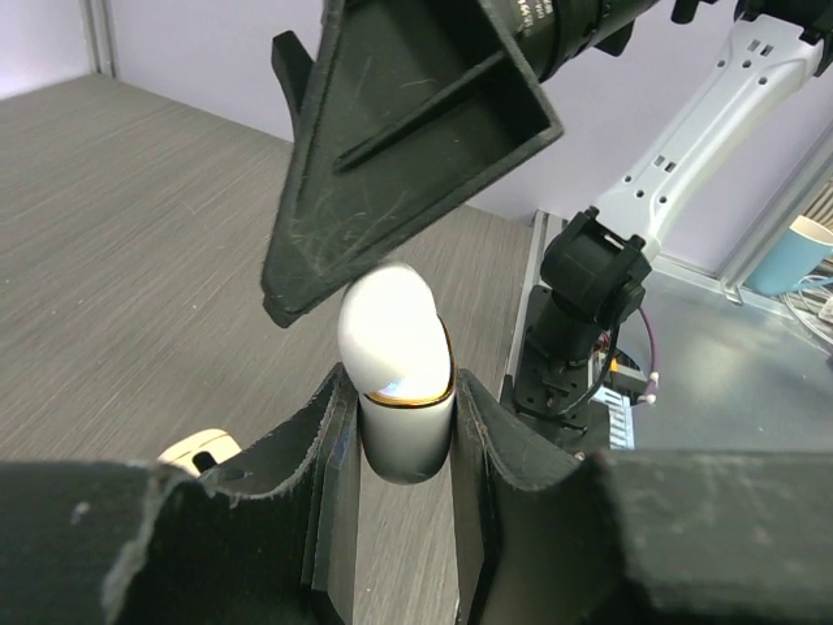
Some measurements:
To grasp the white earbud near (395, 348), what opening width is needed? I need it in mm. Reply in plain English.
The white earbud near (395, 348) has a width of 24 mm.

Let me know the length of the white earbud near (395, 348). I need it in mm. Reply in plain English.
The actual length of the white earbud near (395, 348) is close to 52 mm.

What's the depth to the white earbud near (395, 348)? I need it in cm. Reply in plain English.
The z-distance from the camera to the white earbud near (395, 348) is 11.5 cm.

